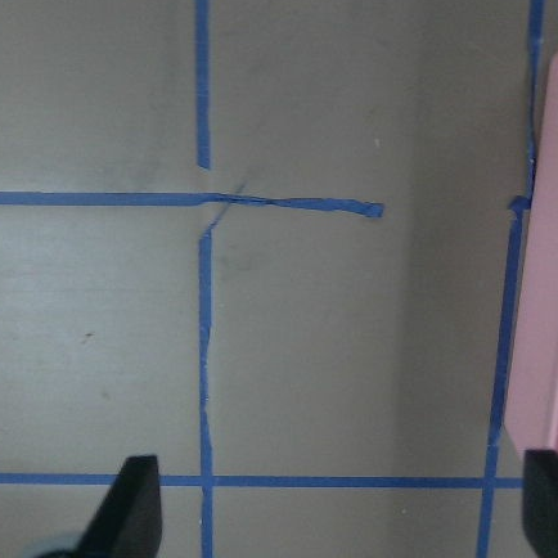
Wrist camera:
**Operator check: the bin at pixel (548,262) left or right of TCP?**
Right

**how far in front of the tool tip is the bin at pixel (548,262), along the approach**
256 millimeters

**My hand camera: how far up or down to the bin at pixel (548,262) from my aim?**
Up by 24 millimeters

